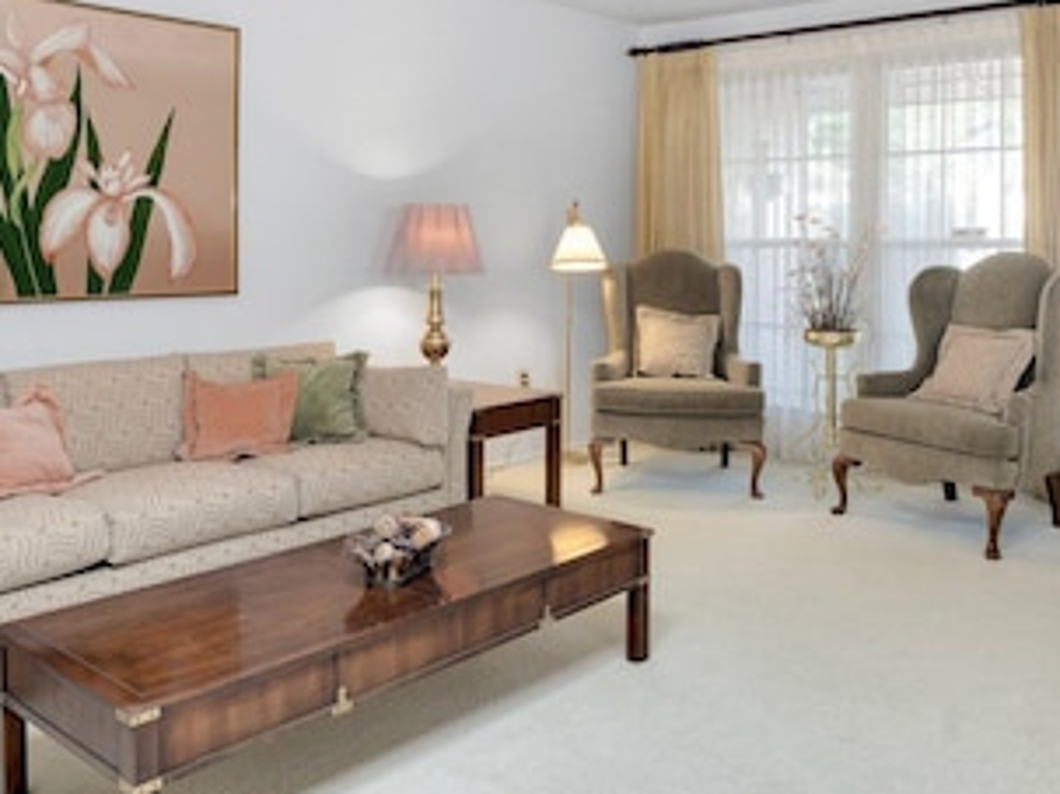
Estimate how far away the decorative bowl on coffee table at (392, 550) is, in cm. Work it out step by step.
Edge pixels: (347, 541), (443, 541)
Real size ≈ 23.6 cm
Size in the image = 443 − 347 = 96 px
Focal length ≈ 1100 px
Distance = focal length × real size ÷ size in the image = 1100 × 23.6 ÷ 96 = 270.4 cm
